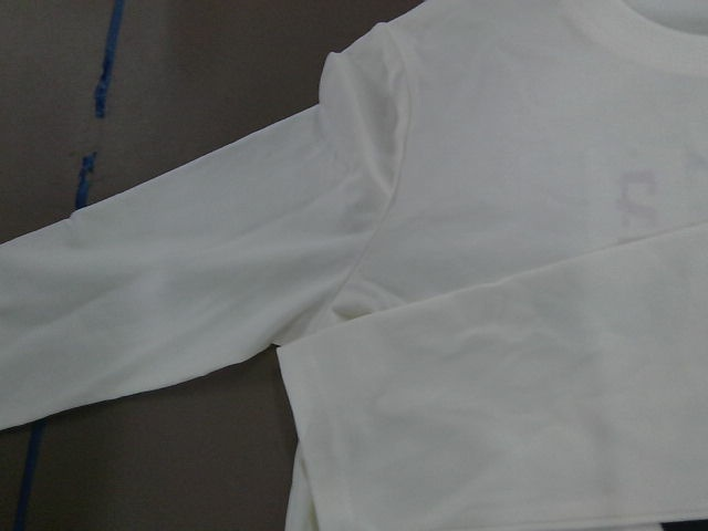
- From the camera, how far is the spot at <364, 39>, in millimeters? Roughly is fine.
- 333mm
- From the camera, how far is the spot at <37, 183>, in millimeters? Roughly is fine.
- 378mm
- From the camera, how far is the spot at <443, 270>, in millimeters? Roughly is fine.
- 287mm
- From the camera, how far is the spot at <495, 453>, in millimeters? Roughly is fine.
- 257mm
